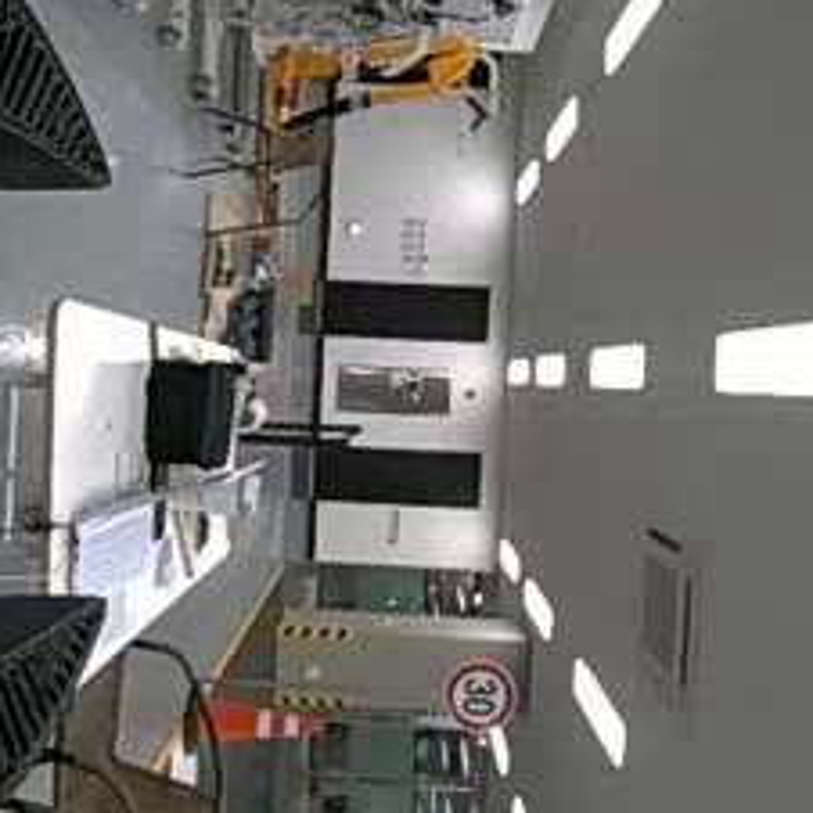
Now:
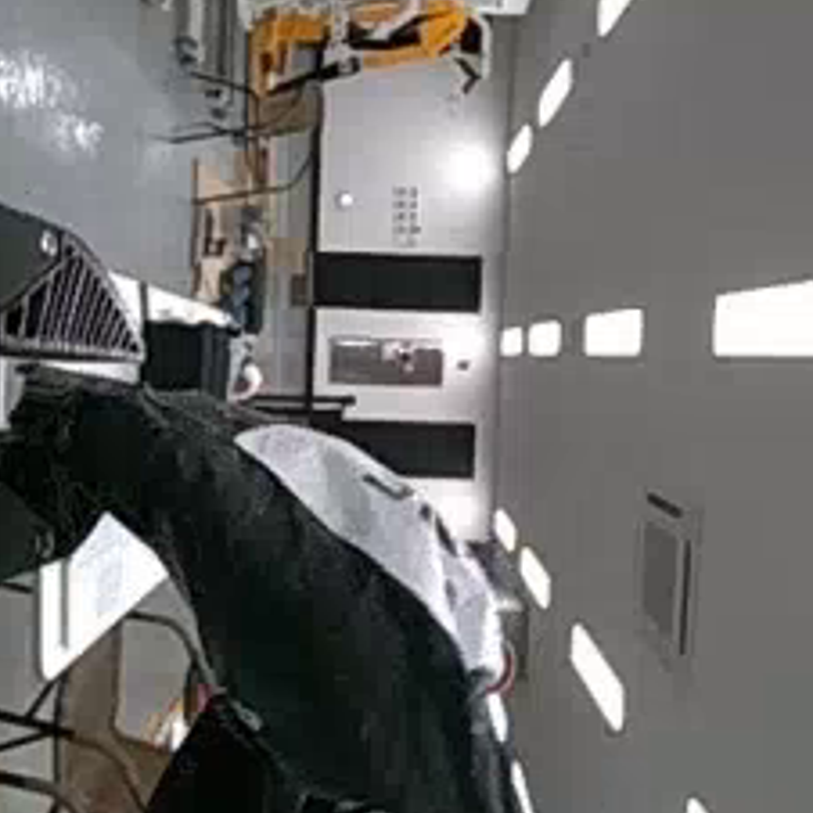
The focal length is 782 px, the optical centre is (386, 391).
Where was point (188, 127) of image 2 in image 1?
[202, 162]
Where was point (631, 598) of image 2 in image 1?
[633, 633]
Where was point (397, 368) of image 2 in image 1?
[404, 397]
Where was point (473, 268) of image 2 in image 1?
[481, 297]
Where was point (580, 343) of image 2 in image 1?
[586, 376]
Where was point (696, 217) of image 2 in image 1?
[698, 255]
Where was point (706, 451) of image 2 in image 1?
[707, 487]
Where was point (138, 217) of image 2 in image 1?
[150, 249]
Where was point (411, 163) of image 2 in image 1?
[420, 194]
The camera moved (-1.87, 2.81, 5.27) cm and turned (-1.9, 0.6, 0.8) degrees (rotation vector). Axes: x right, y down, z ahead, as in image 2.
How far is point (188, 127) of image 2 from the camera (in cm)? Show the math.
In image 1: (202, 162)
Lens distortion: small
Corrected for the turn = (202, 162) rotated by (1.9, -0.6, -0.8) degrees = (188, 136)
Disparity in y = 136 - 127 = 9 px, too small to triangulate
Depth by eye ≈ 431.0 cm
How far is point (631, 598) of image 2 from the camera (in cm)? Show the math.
In image 1: (633, 633)
Lens distortion: small
Corrected for the turn = (633, 633) rotated by (1.9, -0.6, -0.8) degrees = (625, 601)
Disparity in x = 625 - 631 = -6 px, too small to triangulate
Depth by eye ≈ 466.8 cm
